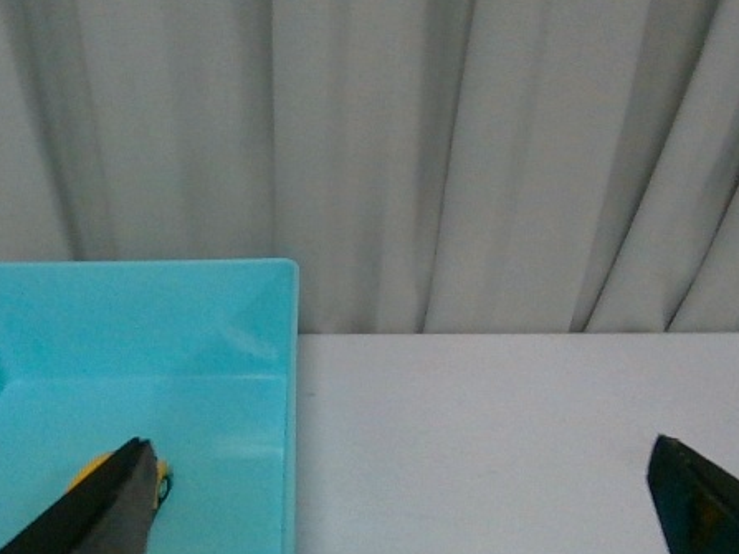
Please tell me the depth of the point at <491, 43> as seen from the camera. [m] 0.444
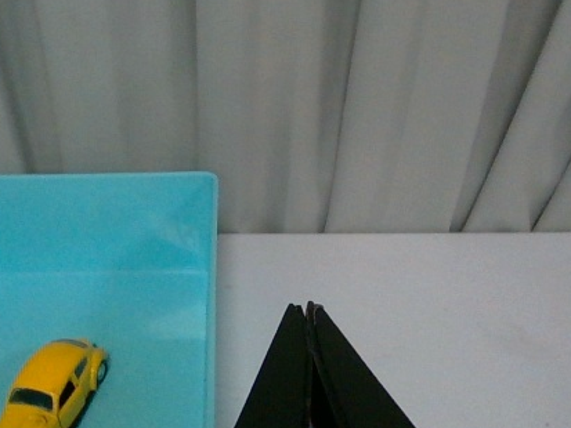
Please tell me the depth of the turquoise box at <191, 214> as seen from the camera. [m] 0.478
